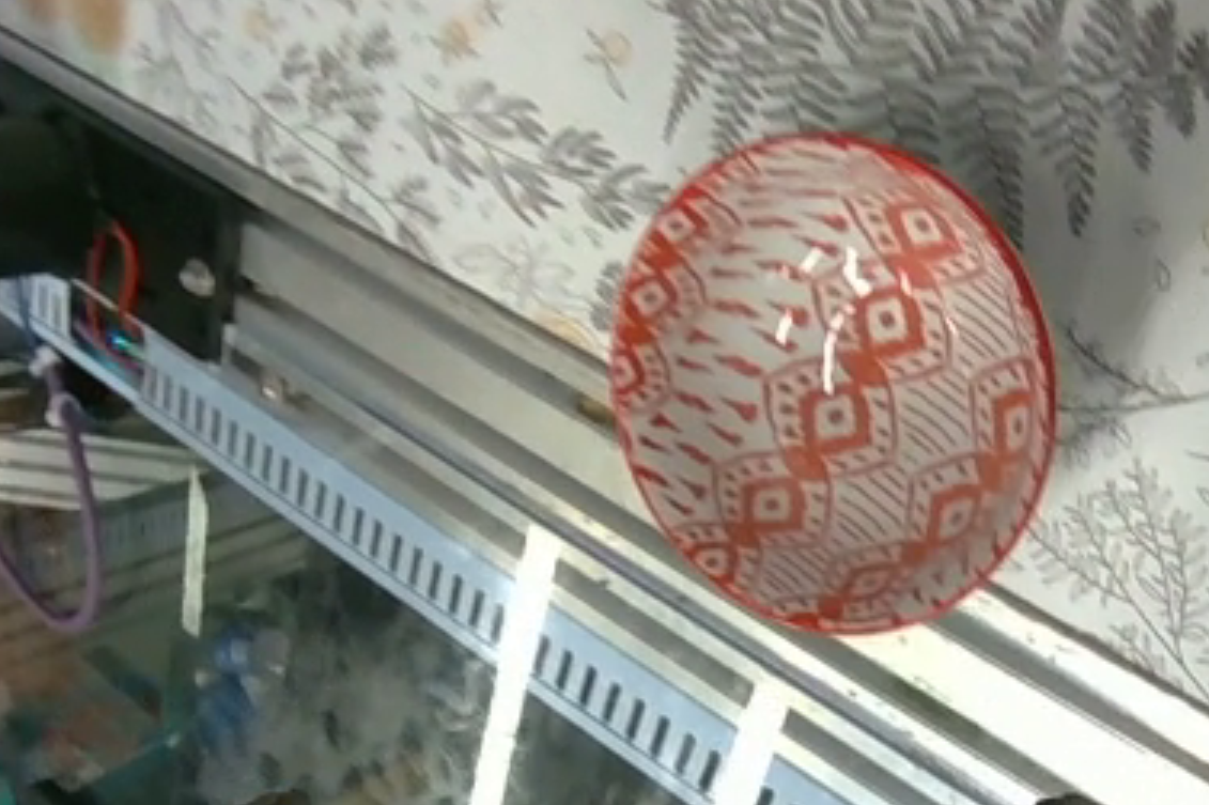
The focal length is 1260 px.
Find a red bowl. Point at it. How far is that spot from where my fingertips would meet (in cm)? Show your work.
Where the fingertips would meet: at (663, 746), depth ≈ 14.9 cm
Red bowl: at (832, 367), depth ≈ 30.1 cm
Forward = object depth − fingertip depth = 30.1 − 14.9 = 15.2 cm
Right of the fingertips ≈ 4.0 cm
Down from the fingertips ≈ -7.2 cm
Distance = √(forward² + right² + down²) = √(15.2² + 4.0² + (-7.2)²) = 17.3 cm
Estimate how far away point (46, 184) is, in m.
0.487
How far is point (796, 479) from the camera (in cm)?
31.5
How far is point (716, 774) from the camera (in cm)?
43.9
